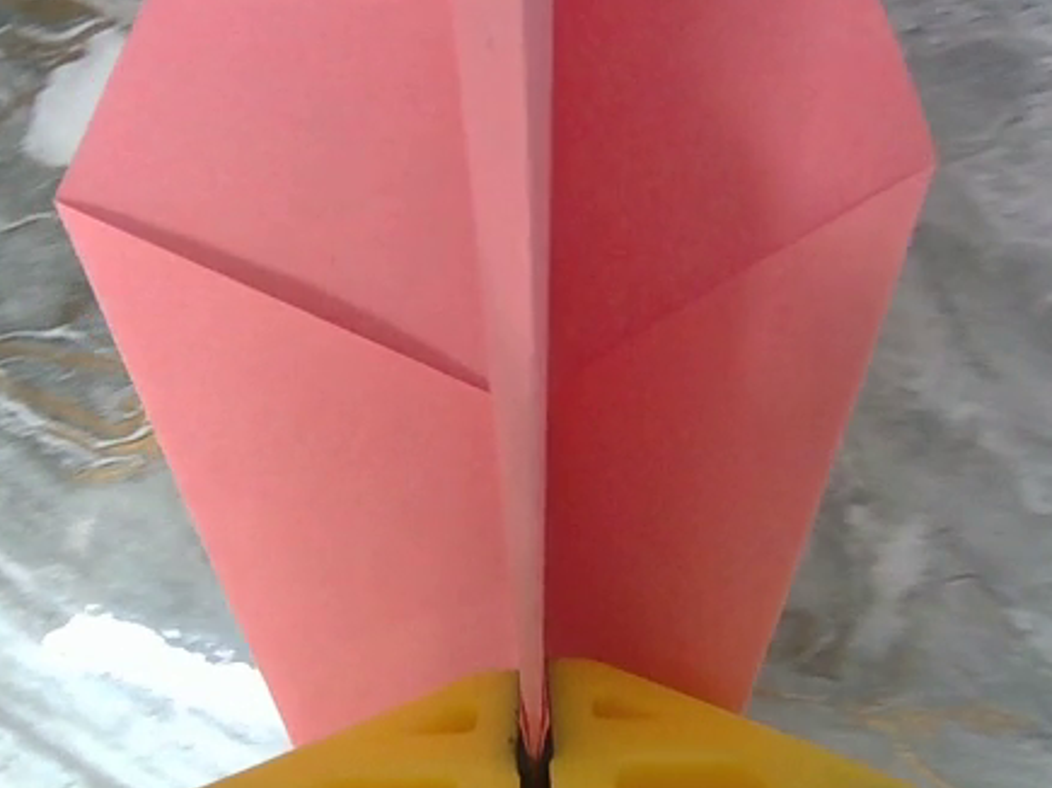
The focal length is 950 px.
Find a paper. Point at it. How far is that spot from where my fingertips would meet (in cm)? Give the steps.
Where the fingertips would meet: at (533, 711), depth ~ 9.3 cm
Paper: at (489, 197), depth ~ 8.9 cm
Ahead = object depth - fingertip depth = 8.9 - 9.3 = -0.4 cm
Right of the fingertips ~ -0.4 cm
Down from the fingertips ~ -5.0 cm
Total distance = sqrt(ahead**2 + right**2 + down**2) = sqrt((-0.4)**2 + (-0.4)**2 + (-5.0)**2) = 5.0 cm
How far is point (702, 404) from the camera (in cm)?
9.2
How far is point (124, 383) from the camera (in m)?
0.115
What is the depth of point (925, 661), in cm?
10.7
